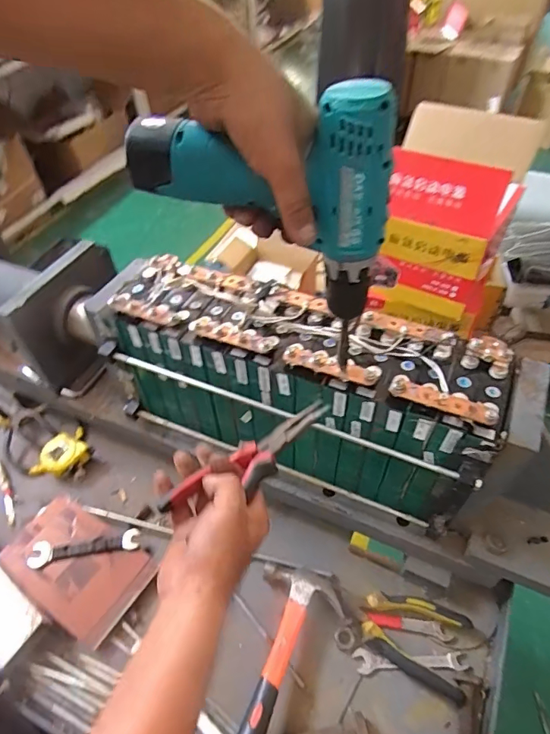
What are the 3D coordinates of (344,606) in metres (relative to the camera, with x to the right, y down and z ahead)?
(0.095, 0.332, 0.618)

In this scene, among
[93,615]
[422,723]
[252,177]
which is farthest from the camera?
[93,615]

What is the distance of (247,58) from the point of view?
0.942 feet

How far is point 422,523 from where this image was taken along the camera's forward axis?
23.14 inches

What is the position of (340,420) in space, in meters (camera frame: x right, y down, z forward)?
(0.076, 0.063, 0.536)

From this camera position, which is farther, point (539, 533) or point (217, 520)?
point (539, 533)

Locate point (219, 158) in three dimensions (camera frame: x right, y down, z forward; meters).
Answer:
(-0.041, -0.150, 0.344)

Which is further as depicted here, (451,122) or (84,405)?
(451,122)

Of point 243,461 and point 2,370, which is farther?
point 2,370

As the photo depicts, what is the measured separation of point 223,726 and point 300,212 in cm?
58.4

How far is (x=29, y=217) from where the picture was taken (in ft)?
7.946

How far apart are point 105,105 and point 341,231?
102.66 inches

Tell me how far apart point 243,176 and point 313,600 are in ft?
1.775

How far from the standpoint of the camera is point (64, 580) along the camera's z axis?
2.087 feet

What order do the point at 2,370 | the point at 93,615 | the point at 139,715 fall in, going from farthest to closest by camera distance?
the point at 2,370, the point at 93,615, the point at 139,715

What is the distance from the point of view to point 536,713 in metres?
1.119

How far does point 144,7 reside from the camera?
0.247m

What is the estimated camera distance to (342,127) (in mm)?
316

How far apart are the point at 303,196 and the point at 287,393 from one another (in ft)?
0.843

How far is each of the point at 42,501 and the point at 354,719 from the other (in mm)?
549

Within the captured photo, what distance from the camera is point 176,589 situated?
34.1 cm

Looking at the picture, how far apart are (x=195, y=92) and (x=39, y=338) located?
529 millimetres

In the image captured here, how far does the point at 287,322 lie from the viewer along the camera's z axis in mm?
573
